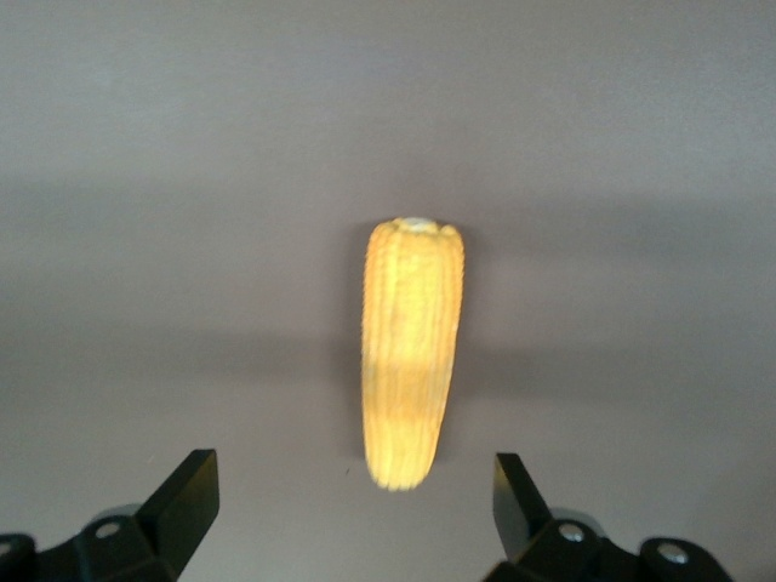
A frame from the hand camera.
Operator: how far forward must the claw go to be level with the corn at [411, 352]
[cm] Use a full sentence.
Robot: The forward offset of the corn at [411, 352] from the gripper's fingertips along the gripper's pointing direction is 7.3 cm.
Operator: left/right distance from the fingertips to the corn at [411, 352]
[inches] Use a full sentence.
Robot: The lateral move that lines the hand up with the corn at [411, 352] is 0.9 in to the right.
